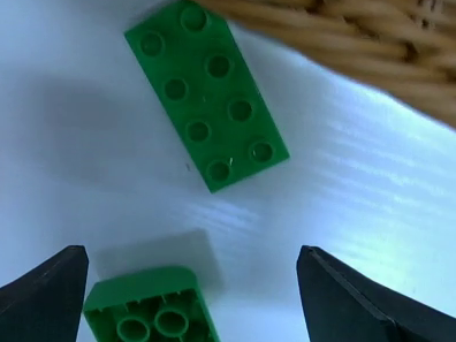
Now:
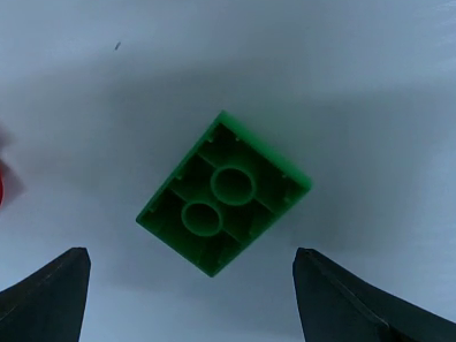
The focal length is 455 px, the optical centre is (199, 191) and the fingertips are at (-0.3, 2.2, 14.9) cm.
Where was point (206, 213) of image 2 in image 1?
[137, 328]
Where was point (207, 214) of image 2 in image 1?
[137, 329]
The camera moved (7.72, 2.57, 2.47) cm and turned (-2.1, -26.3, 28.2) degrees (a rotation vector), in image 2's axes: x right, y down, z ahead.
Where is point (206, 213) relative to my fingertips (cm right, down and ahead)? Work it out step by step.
In image 1: (137, 328)
Lens distortion: small
Corrected for the turn = (137, 328) rotated by (2.1, 26.3, -28.2) degrees = (418, 281)
Parallax in x = 418 − 206 = 212 px
Pixels from centre = 418 − 199 = 219 px
Depth = (focal length × move right − pixels from centre × move ahead) ÷ parallax = (455 × 7.72 − 219 × 2.47) ÷ 212 = (3512.6 − 540.93) ÷ 212 = 2971.67 ÷ 212 = 14.0 cm
Right of the camera = (x − centre x) × depth ÷ focal length = (206 − 199) × 14.0 ÷ 455 = 0.2 cm
Down from the camera = (y − centre y) × depth ÷ focal length = (213 − 191) × 14.0 ÷ 455 = 0.7 cm
From the fingertips = (right, down, depth) − fingertips = (0.2, 0.7, 14.0) − (-0.3, 2.2, 14.9) = (0.5, -1.5, -0.9) cm
Would closing now pinch that exact spot? maybe
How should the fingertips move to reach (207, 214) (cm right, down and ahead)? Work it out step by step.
In image 1: (137, 329)
Lens distortion: small
Corrected for the turn = (137, 329) rotated by (2.1, 26.3, -28.2) degrees = (418, 282)
Parallax in x = 418 − 207 = 211 px
Pixels from centre = 418 − 199 = 219 px
Depth = (focal length × move right − pixels from centre × move ahead) ÷ parallax = (455 × 7.72 − 219 × 2.47) ÷ 211 = (3512.6 − 540.93) ÷ 211 = 2971.67 ÷ 211 = 14.1 cm
Right of the camera = (x − centre x) × depth ÷ focal length = (207 − 199) × 14.1 ÷ 455 = 0.2 cm
Down from the camera = (y − centre y) × depth ÷ focal length = (214 − 191) × 14.1 ÷ 455 = 0.7 cm
From the fingertips = (right, down, depth) − fingertips = (0.2, 0.7, 14.1) − (-0.3, 2.2, 14.9) = (0.5, -1.5, -0.8) cm
Would closing now pinch that exact spot? maybe
